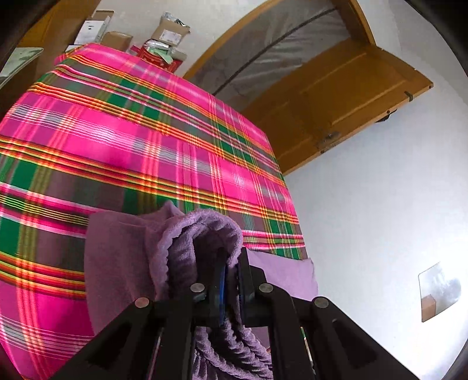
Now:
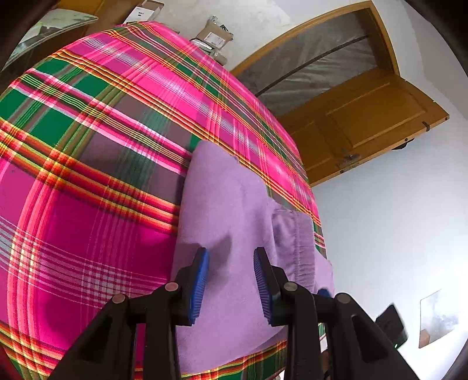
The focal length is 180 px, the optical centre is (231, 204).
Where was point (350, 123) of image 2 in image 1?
[326, 99]
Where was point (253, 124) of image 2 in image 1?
[206, 135]
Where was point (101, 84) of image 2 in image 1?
[31, 168]
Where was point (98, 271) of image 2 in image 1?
[79, 339]
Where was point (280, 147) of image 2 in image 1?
[243, 148]
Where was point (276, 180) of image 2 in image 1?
[234, 196]
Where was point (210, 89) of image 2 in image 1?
[148, 114]
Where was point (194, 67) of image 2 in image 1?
[130, 91]
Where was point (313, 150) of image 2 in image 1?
[290, 132]
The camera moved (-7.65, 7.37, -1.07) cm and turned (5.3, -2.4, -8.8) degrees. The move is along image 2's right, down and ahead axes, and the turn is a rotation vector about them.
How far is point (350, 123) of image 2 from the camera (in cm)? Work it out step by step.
In image 1: (326, 99)
Lens distortion: too large to triangulate
Depth ≈ 110.0 cm
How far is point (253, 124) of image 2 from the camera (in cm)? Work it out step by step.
In image 1: (206, 135)
Lens distortion: too large to triangulate
Depth ≈ 42.3 cm
